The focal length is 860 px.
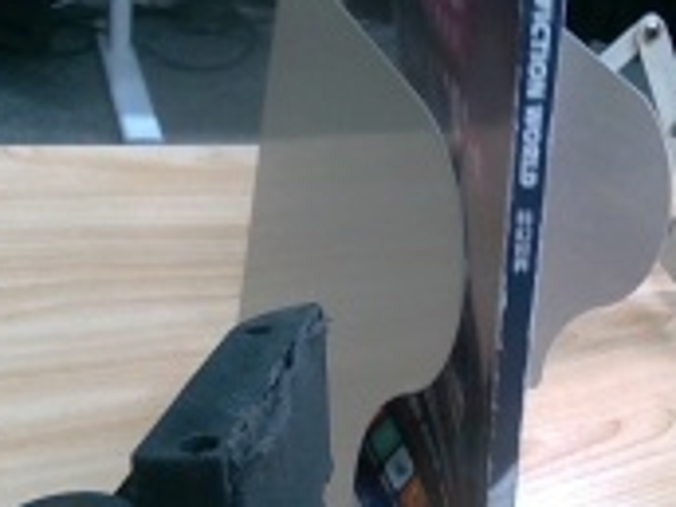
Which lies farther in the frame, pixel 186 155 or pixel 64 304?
pixel 186 155

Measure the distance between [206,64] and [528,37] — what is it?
1898 millimetres

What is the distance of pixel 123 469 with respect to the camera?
312 mm

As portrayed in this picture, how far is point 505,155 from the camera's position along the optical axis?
137mm

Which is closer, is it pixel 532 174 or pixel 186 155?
pixel 532 174

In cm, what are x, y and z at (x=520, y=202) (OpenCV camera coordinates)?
(3.0, -0.8, 13.7)

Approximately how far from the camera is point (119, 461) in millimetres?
314

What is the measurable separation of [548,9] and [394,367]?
0.124 meters

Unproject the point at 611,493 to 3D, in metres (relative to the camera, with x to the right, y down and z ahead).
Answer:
(0.113, 0.100, 0.337)

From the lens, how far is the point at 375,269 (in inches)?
9.03

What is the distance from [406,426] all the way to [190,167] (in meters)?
0.222

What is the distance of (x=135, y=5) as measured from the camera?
211.9cm

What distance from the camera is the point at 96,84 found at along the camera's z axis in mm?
1807

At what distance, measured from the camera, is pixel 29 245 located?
400mm

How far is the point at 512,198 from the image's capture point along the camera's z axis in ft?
0.449

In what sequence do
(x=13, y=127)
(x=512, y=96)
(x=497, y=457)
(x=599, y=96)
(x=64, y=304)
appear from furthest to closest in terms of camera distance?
(x=13, y=127) > (x=64, y=304) > (x=599, y=96) > (x=497, y=457) > (x=512, y=96)

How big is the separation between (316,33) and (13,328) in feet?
0.608
